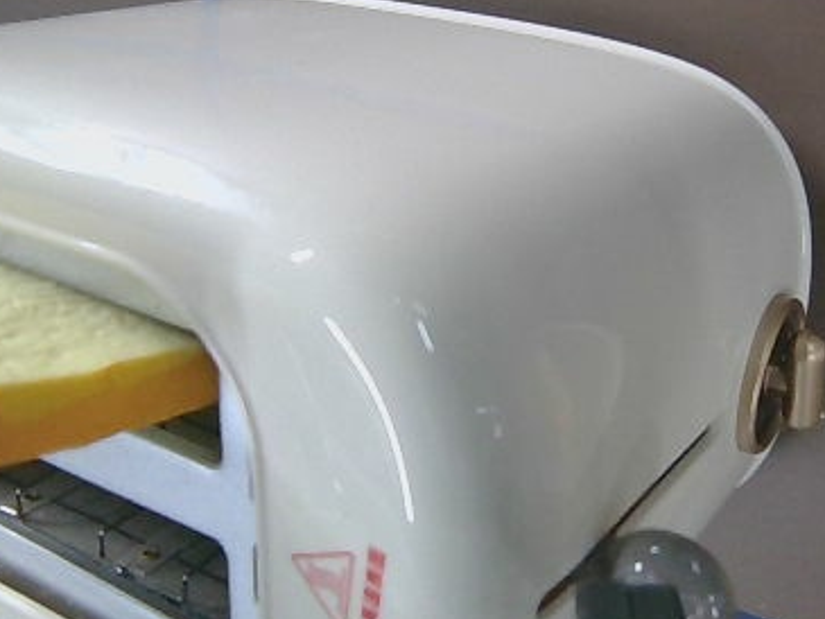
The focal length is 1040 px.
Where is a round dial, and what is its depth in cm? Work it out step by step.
Position in the image: (787, 376)
Endpoints: (768, 447), (803, 307)
Size in the image = sqrt((803 - 768)^2 + (447 - 307)^2) = 144 px
Real size: about 3.6 cm
Depth = focal length * real size / size in the image = 1040 * 3.6 / 144 = 26.0 cm
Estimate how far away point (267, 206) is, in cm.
16.7
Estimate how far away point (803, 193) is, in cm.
26.8
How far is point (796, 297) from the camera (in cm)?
26.7
